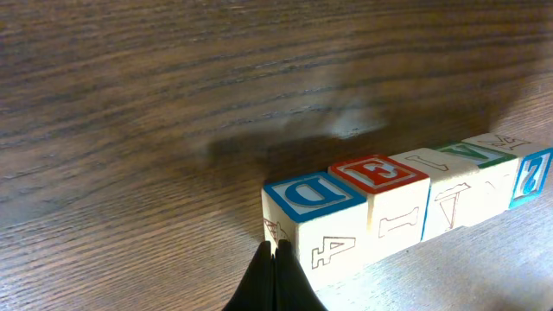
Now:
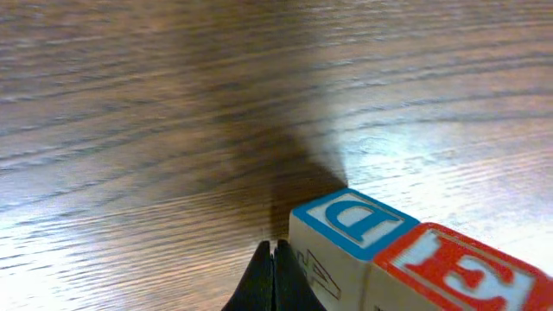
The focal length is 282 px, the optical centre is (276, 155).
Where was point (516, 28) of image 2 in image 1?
[368, 18]
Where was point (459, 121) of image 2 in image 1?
[331, 108]
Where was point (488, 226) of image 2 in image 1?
hidden
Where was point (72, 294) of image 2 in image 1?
out of view
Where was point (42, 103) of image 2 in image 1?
out of view
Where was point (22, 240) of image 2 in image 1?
out of view
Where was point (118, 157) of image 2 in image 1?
out of view
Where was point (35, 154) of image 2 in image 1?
out of view
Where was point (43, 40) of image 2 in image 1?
out of view
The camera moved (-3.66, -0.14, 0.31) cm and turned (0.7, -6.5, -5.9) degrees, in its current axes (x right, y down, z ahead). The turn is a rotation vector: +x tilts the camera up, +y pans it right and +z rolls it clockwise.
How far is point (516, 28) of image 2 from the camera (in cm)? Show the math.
Match in image 1: (368, 18)
Lens distortion: small
Without the rotation = (368, 18) rotated by (-0.7, 6.5, 5.9) degrees = (419, 28)
Shift in x = 419 − 516 = -97 px
Pixels from centre = 419 − 276 = 143 px
Depth = (focal length × move right − pixels from centre × move ahead) ÷ shift = (282 × (-3.66) − 143 × 0.31) ÷ (-97) = (-1032.12 − 44.33) ÷ (-97) = -1076.45 ÷ (-97) = 11.1 cm
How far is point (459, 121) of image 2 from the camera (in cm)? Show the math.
Match in image 1: (331, 108)
Lens distortion: small
Without the rotation = (331, 108) rotated by (-0.7, 6.5, 5.9) degrees = (369, 118)
Shift in x = 369 − 459 = -90 px
Pixels from centre = 369 − 276 = 93 px
Depth = (focal length × move right − pixels from centre × move ahead) ÷ shift = (282 × (-3.66) − 93 × 0.31) ÷ (-90) = (-1032.12 − 28.83) ÷ (-90) = -1060.95 ÷ (-90) = 11.8 cm
